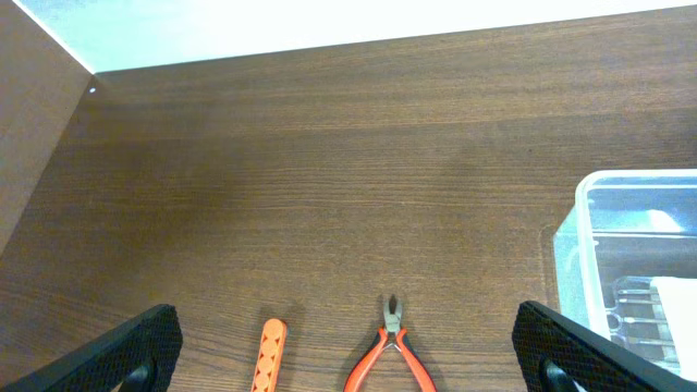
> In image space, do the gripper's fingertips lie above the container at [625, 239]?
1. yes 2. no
2.
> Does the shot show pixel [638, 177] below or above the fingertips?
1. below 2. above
2.
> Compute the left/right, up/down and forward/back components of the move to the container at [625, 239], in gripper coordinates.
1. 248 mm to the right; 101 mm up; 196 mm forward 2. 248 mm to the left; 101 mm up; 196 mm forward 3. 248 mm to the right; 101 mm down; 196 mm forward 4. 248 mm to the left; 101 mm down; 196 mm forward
3.
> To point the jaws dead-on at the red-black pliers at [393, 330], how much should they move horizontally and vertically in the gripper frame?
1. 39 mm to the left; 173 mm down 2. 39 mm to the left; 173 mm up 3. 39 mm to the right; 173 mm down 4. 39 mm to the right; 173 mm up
3.
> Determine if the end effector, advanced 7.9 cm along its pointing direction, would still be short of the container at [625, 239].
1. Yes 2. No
1.
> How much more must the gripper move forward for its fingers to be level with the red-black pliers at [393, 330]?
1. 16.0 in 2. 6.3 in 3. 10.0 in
2.
